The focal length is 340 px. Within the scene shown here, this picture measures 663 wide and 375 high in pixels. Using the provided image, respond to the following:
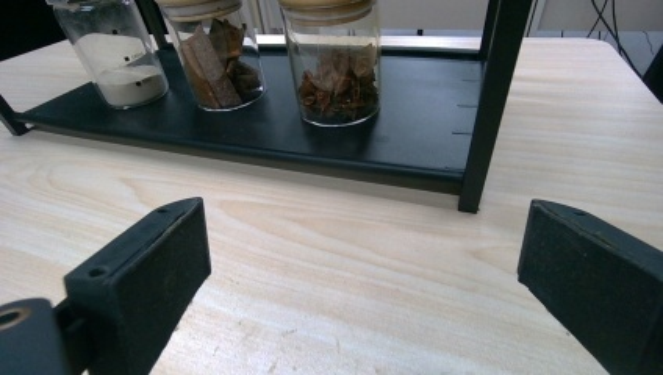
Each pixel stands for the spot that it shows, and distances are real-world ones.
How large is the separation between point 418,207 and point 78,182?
0.768 ft

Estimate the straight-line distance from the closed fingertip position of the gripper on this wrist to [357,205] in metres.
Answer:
0.09

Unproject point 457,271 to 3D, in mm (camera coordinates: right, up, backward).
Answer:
(58, -39, -156)

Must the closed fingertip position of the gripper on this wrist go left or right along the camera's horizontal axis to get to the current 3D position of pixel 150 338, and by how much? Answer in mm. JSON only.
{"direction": "left", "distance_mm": 40}

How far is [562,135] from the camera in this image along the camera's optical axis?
233mm

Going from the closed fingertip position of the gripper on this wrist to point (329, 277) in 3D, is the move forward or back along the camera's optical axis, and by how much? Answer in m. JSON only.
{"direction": "forward", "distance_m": 0.048}

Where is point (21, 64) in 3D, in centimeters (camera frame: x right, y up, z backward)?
(-44.1, 17.5, -48.1)

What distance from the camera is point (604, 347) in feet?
0.23

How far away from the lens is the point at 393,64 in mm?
324

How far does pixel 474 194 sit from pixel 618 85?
0.22 m

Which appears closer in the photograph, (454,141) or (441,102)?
(454,141)

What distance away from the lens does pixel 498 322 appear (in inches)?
5.35

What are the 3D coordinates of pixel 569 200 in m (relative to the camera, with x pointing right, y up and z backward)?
(0.130, -0.007, -0.184)

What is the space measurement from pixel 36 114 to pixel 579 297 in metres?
0.39

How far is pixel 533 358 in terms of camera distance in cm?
12.4

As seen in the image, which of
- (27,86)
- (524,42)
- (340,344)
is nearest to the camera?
(340,344)

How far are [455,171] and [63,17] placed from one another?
307 mm

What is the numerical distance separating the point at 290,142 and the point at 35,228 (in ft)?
0.54

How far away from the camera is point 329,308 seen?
14.8cm

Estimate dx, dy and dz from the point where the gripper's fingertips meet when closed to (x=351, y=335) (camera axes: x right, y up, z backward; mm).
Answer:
(-1, -53, -25)

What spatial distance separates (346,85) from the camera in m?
0.23

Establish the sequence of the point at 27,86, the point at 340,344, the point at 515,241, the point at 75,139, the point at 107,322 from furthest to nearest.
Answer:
1. the point at 27,86
2. the point at 75,139
3. the point at 515,241
4. the point at 340,344
5. the point at 107,322

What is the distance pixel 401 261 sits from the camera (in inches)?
6.43

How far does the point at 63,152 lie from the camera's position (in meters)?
0.28

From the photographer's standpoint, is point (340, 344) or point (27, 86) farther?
point (27, 86)

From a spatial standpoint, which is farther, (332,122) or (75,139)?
(75,139)

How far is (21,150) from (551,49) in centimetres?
51.5
